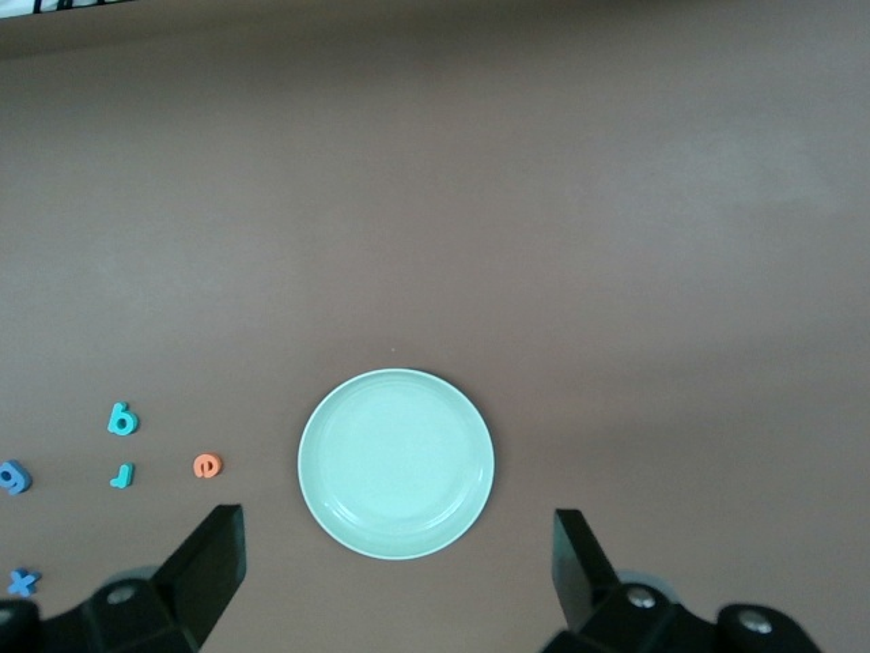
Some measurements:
Q1. Robot, how far forward along the tool axis is the blue plate at <397, 461> from your fingertips (inches)? Leave out the unit.
A1. 14.9

Q2. How far do the fingertips need to slide left or right to match up with the blue plate at <397, 461> (inches)?
A2. 1.1 to the left

